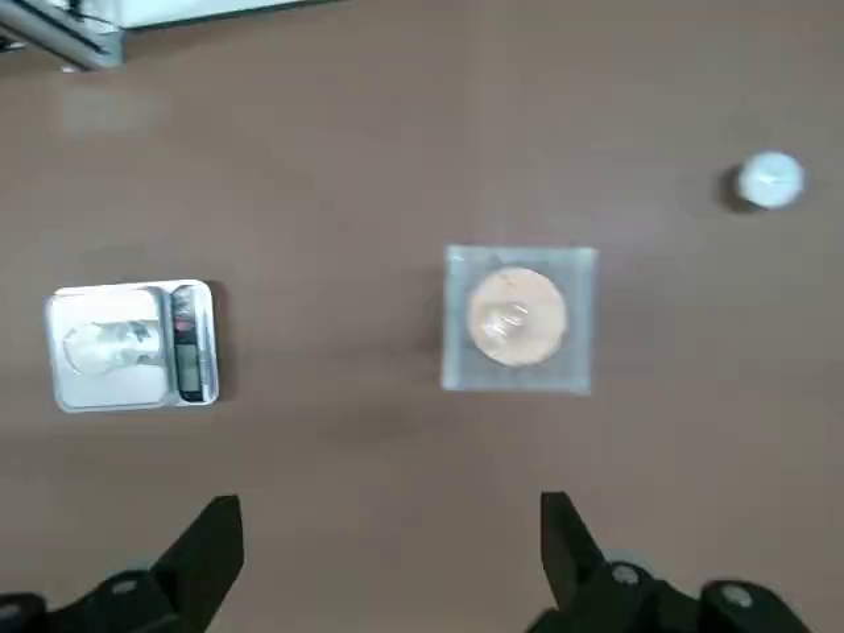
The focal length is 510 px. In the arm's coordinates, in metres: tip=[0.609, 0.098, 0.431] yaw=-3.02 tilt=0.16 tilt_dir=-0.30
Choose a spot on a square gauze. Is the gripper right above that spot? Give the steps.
Square gauze: at (462, 318)
Spot straight below the gripper: (464, 363)
Offset right in the picture: about -0.002 m
Offset up in the picture: about 0.041 m
Picture right, in the arm's axes = (cos(yaw), sin(yaw)) = (cos(-3.02), sin(-3.02)) = (-0.993, -0.121)
Picture up, in the arm's axes = (-sin(yaw), cos(yaw)) = (0.121, -0.993)
Move = offset right * picture right + offset up * picture up = -0.002 * (-0.993, -0.121) + 0.041 * (0.121, -0.993) = (0.007, -0.040) m
New position = tip + move = (0.609, 0.098) + (0.007, -0.040) = (0.616, 0.058) m
Distance to move = sqrt(0.007^2 + (-0.040)^2) = 0.041 m
Lined up (within 0.02 m)? 0.041 >= 0.02, so no
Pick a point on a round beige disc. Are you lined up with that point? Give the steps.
Round beige disc: at (541, 293)
Spot straight below the gripper: (464, 363)
Offset right in the picture: about 0.065 m
Offset up in the picture: about 0.062 m
Picture right, in the arm's axes = (cos(yaw), sin(yaw)) = (cos(-3.02), sin(-3.02)) = (-0.993, -0.121)
Picture up, in the arm's axes = (-sin(yaw), cos(yaw)) = (0.121, -0.993)
Move = offset right * picture right + offset up * picture up = 0.065 * (-0.993, -0.121) + 0.062 * (0.121, -0.993) = (-0.057, -0.069) m
New position = tip + move = (0.609, 0.098) + (-0.057, -0.069) = (0.552, 0.029) m
Distance to move = sqrt((-0.057)^2 + (-0.069)^2) = 0.089 m
Lined up (within 0.02 m)? 0.089 >= 0.02, so no
